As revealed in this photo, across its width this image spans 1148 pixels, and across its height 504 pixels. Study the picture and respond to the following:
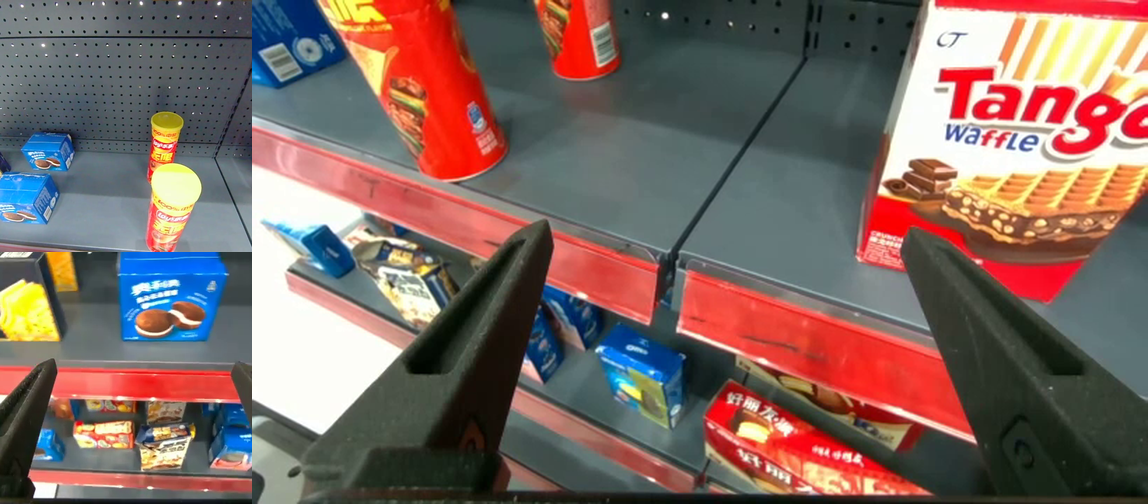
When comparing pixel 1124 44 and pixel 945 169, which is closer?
pixel 1124 44

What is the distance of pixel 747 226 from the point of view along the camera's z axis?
299 mm

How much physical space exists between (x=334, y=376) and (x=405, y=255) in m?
0.49

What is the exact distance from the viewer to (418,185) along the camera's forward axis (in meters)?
0.34

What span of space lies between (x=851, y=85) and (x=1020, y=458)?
1.283 feet

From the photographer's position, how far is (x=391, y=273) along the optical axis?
25.15 inches

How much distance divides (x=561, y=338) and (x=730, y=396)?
0.30 meters

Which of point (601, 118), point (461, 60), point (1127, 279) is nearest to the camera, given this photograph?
point (1127, 279)

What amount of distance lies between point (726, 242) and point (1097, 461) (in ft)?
0.77

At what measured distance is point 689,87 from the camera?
42.3 cm

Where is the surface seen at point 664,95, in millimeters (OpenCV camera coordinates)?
(-31, -140, 415)

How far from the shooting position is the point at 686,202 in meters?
0.32

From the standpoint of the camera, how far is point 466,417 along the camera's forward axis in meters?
0.07

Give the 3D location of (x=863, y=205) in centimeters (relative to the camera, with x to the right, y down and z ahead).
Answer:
(10.7, -2.9, 29.8)

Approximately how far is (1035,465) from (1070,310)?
0.22 meters

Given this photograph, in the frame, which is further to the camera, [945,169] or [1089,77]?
[945,169]

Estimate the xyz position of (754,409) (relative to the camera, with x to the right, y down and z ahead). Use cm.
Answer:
(6.5, 18.7, 53.8)

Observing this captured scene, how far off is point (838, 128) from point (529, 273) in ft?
1.05

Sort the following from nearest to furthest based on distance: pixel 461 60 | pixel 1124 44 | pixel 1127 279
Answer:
pixel 1124 44 → pixel 1127 279 → pixel 461 60

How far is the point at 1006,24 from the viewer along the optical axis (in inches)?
6.48

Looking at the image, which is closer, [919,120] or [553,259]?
[919,120]

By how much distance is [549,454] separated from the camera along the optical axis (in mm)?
773

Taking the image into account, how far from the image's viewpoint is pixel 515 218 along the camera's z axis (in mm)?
315
